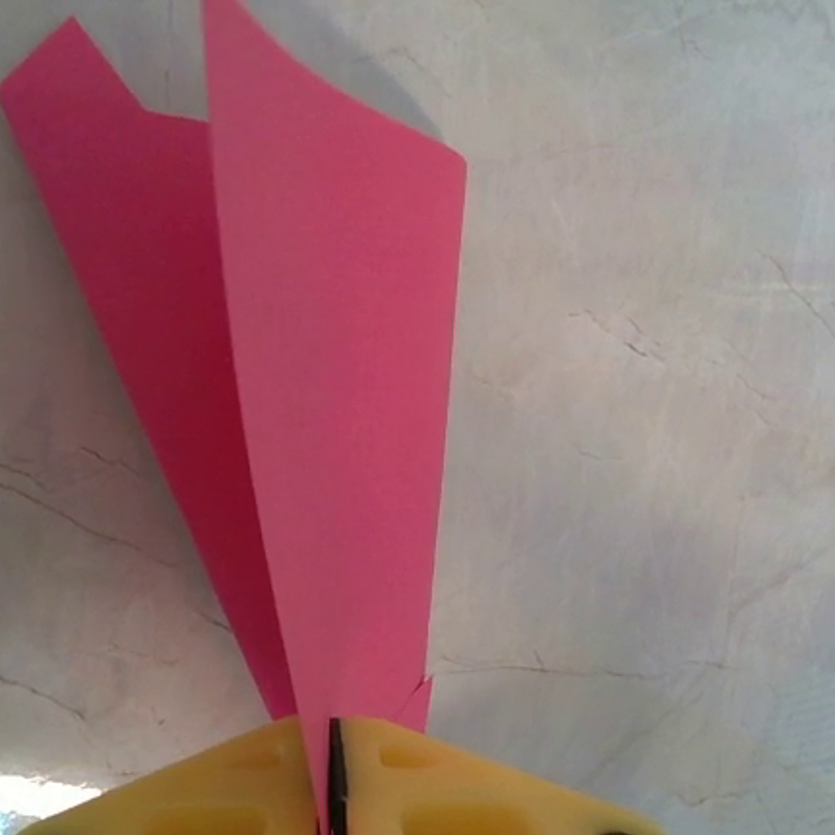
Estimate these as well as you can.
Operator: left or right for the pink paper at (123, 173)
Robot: Left, no doubt.
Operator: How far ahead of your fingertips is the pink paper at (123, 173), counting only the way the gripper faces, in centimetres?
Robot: About 4.1 cm along the axis.
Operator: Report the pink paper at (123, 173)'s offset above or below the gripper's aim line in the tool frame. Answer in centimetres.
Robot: It's 6.3 cm up.
